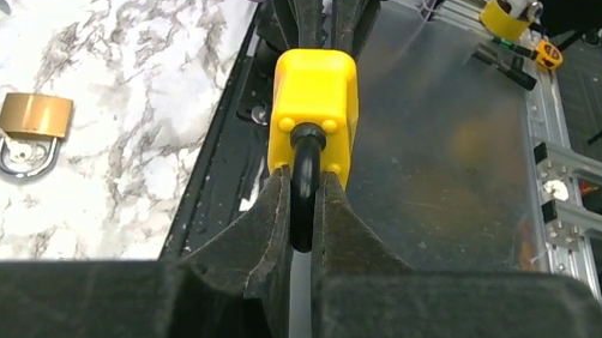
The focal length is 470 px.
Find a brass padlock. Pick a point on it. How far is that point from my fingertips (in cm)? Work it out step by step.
Where the fingertips would meet: pixel (308, 182), depth ≈ 14.9 cm
Brass padlock: pixel (30, 116), depth ≈ 50.4 cm
Forward = object depth - fingertip depth = 50.4 - 14.9 = 35.5 cm
Right of the fingertips ≈ -31.6 cm
Down from the fingertips ≈ -2.6 cm
Distance = sqrt(forward^2 + right^2 + down^2) = sqrt(35.5^2 + (-31.6)^2 + (-2.6)^2) = 47.6 cm
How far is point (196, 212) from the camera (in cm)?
53.5
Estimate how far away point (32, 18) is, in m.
0.589
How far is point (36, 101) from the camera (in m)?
0.514
